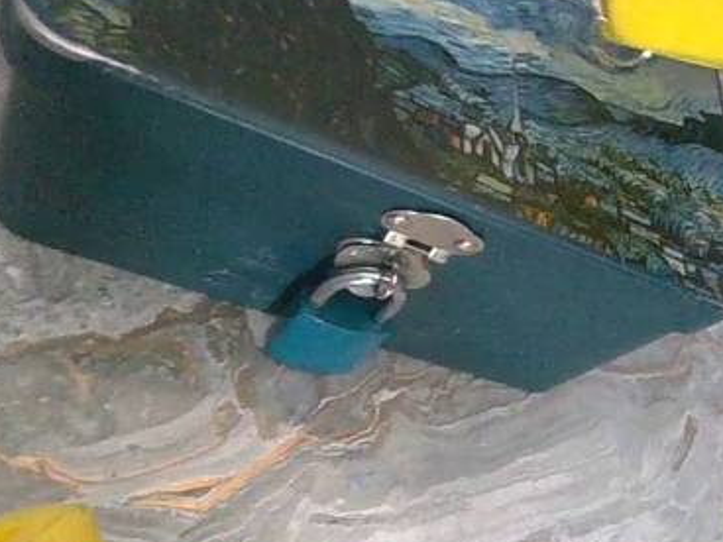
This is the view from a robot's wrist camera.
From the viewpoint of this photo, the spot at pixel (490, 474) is 21.7 cm away.
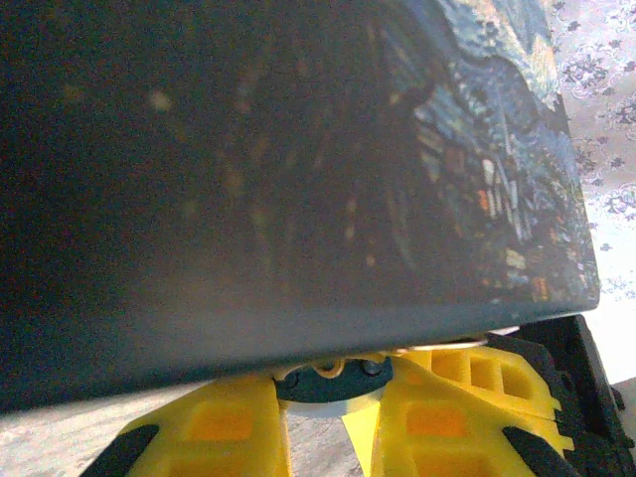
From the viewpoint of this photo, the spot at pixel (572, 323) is 15.1 cm away.
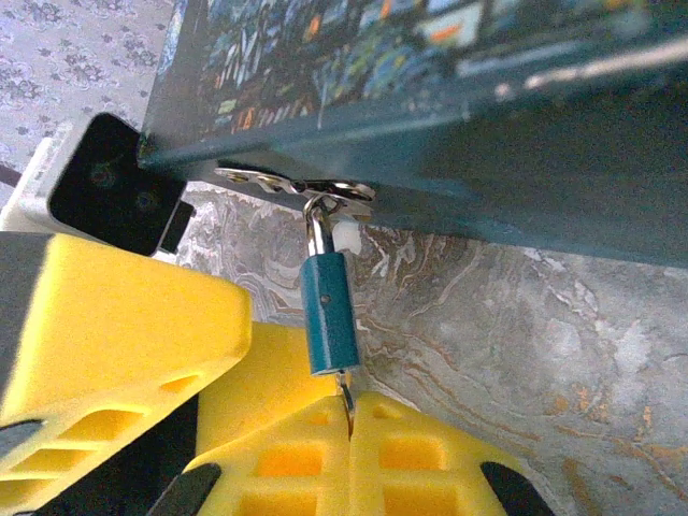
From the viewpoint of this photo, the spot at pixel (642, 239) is 6.9 cm away.
